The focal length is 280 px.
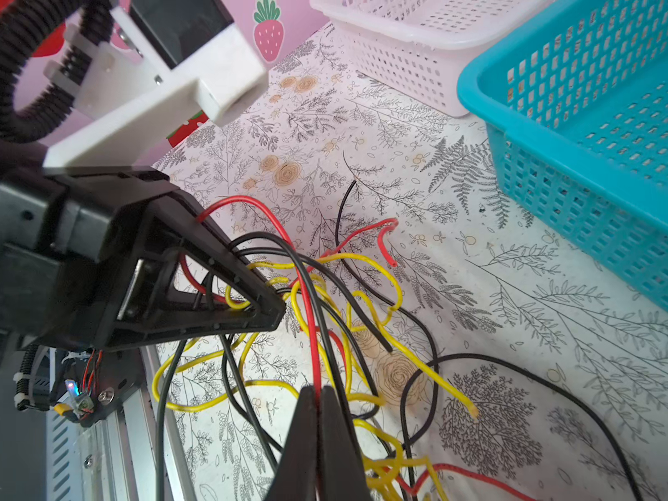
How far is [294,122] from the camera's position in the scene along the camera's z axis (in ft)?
1.348

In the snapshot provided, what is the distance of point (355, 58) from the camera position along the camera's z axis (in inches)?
15.26

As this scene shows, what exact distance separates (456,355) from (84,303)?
0.738 feet

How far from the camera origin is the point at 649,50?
10.28 inches

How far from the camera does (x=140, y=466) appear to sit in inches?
9.56

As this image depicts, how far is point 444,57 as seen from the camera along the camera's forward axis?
0.248 m

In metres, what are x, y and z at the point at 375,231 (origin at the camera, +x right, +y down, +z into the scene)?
(0.040, -0.019, 0.286)

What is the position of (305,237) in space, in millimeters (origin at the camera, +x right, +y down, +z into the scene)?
(-33, -14, 308)

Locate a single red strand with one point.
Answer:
(314, 338)

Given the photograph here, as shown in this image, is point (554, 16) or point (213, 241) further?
point (554, 16)

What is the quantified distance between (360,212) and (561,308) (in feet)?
0.592

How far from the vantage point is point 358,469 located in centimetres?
6.3

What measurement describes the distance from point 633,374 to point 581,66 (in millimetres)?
219

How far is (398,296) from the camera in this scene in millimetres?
241

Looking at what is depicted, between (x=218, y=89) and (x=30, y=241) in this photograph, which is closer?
(x=30, y=241)

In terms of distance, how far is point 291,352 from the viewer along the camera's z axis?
0.830 feet

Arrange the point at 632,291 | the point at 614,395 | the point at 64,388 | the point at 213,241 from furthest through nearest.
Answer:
1. the point at 64,388
2. the point at 632,291
3. the point at 614,395
4. the point at 213,241

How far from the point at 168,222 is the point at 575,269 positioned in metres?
0.274
